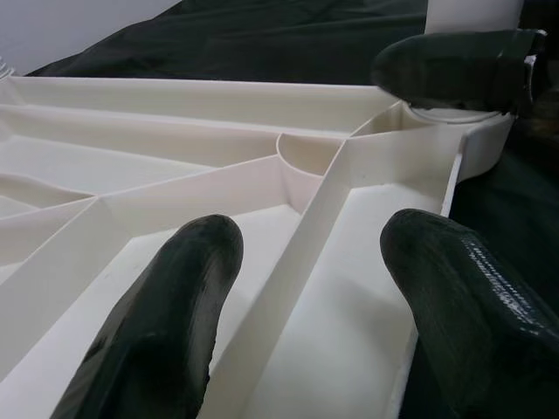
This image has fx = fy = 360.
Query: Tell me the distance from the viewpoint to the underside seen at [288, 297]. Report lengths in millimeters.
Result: 140 millimeters
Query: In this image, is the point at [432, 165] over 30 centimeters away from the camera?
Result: no
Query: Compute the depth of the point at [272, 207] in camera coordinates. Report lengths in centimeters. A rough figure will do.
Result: 19 centimeters
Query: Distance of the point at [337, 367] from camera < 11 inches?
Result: yes
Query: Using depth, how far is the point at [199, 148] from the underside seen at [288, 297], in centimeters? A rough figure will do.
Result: 13 centimeters
